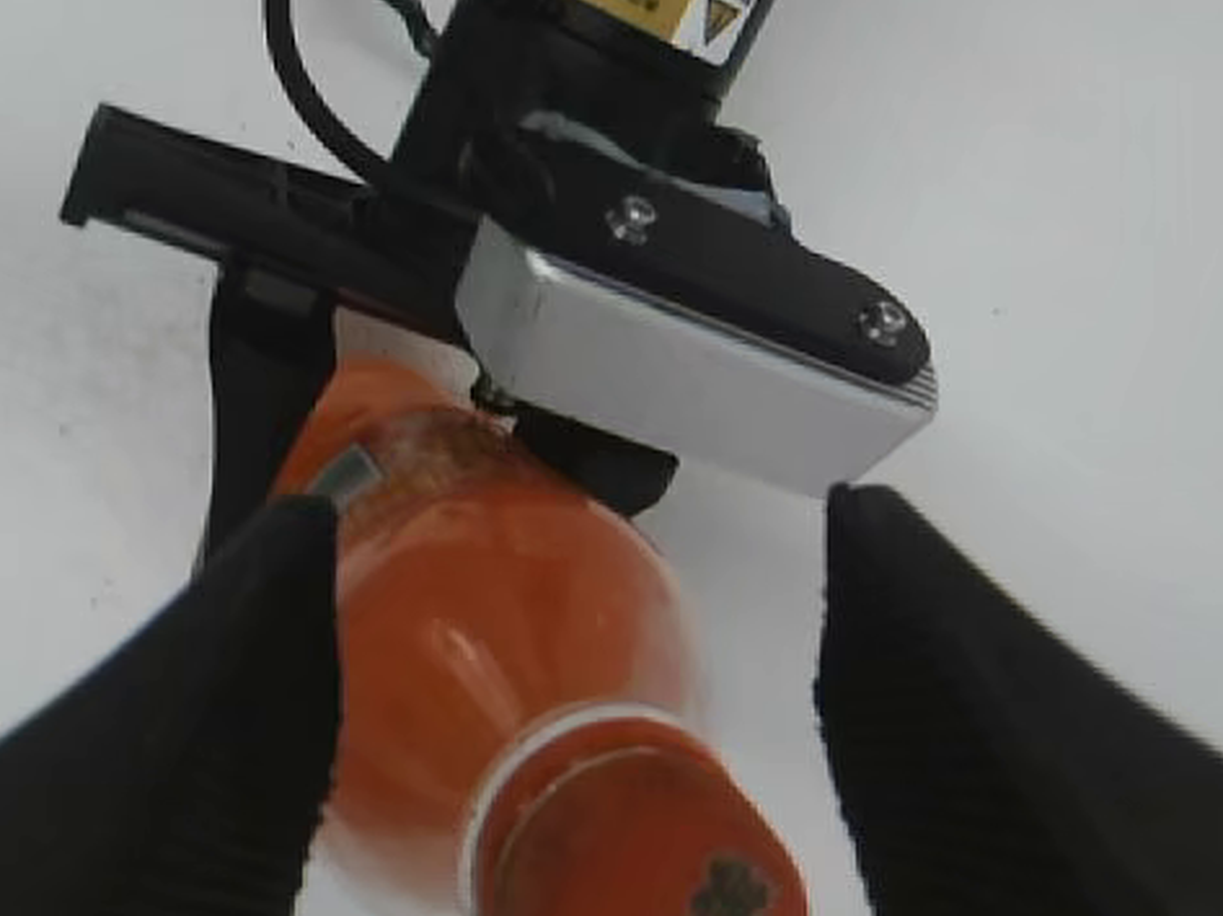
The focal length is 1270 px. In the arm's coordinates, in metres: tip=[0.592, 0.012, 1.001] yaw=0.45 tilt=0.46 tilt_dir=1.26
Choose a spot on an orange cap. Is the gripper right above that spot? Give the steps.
Orange cap: at (650, 888)
Where the gripper would land: (500, 513)
Gap right in the picture ≈ 0.000 m
Gap up in the picture ≈ -0.023 m
Picture right, in the arm's axes = (cos(yaw), sin(yaw)) = (cos(0.45), sin(0.45)) = (0.900, 0.435)
Picture up, in the arm's axes = (-sin(yaw), cos(yaw)) = (-0.435, 0.900)
Move = gap right × picture right + gap up × picture up = 0.000 × (0.900, 0.435) + (-0.023) × (-0.435, 0.900) = (0.010, -0.021) m
Target = tip + move = (0.592, 0.012) + (0.010, -0.021) = (0.602, -0.009) m
Length of the move = √(0.010² + (-0.021)²) = 0.023 m
Lined up (within 0.02 m)? 0.023 ≥ 0.02, so no
